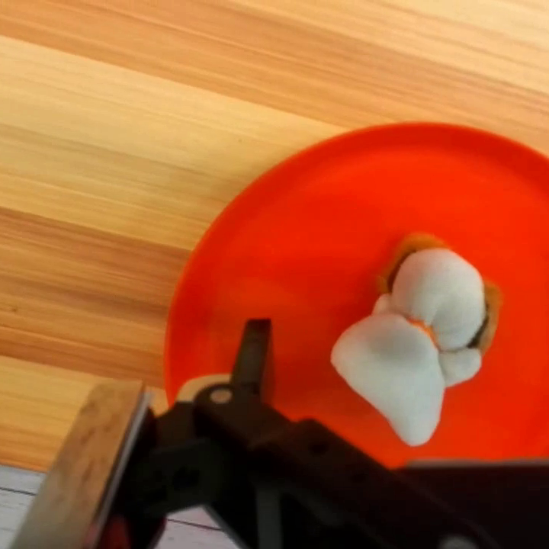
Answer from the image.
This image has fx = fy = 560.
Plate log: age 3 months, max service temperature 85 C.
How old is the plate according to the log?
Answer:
The plate is 3 months old.
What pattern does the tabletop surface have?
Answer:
It has a wood-grain pattern of light and darker brown bands.
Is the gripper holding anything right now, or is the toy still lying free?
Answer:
The toy is lying free, not held by the gripper.
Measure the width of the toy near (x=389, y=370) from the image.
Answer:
5.9 cm
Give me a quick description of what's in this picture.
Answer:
A small white plush-like toy with brown and orange parts lies on a round red-orange plate on a wood-grain surface, with a black gripper in the foreground.
